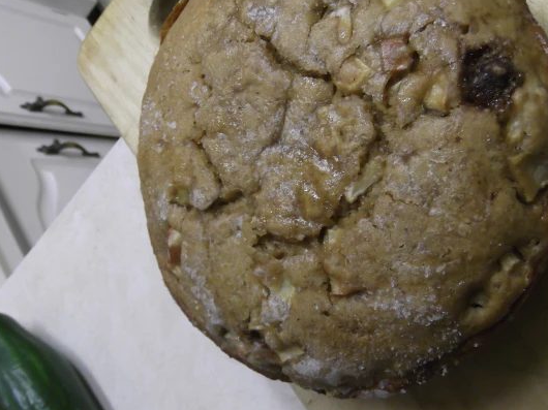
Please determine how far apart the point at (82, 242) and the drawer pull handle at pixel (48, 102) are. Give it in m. 0.371 metres
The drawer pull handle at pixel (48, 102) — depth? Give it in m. 1.301 metres
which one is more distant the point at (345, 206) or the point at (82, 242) The point at (82, 242)
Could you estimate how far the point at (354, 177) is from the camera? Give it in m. 0.670 metres
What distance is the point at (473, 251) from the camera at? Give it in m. 0.660 metres
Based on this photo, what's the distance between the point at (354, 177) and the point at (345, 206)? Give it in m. 0.026 metres
